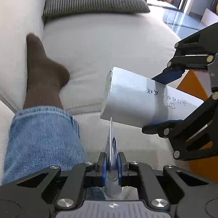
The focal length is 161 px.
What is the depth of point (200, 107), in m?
0.144
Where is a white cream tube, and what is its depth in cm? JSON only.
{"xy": [111, 146], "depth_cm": 14.1}
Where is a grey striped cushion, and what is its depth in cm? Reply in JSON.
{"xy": [95, 0], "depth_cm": 59.0}
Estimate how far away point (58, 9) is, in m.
0.561
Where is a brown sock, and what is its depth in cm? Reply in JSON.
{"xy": [43, 75], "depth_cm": 35.9}
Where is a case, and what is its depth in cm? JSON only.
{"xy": [133, 101], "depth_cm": 20.6}
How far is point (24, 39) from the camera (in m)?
0.359
